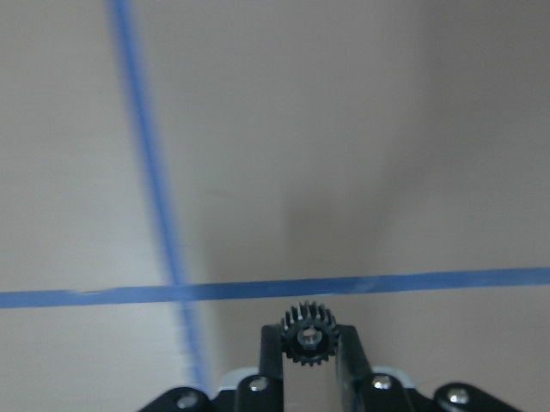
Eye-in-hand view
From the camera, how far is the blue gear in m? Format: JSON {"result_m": null}
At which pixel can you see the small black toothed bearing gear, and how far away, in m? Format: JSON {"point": [309, 330], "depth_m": 0.15}
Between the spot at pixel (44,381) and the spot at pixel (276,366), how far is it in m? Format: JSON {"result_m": 0.21}
